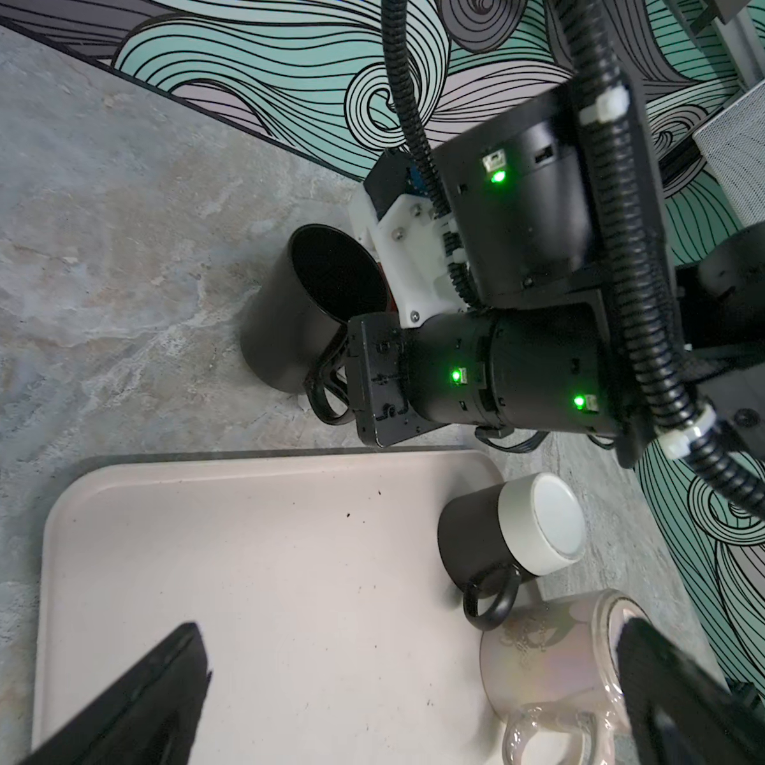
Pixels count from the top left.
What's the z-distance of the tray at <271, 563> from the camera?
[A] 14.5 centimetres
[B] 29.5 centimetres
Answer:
B
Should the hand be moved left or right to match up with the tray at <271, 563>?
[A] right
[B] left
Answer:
B
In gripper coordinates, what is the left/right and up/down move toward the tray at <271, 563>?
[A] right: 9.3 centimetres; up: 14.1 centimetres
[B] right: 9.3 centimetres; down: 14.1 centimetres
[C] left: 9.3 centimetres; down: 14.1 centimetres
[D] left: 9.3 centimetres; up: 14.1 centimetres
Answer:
C
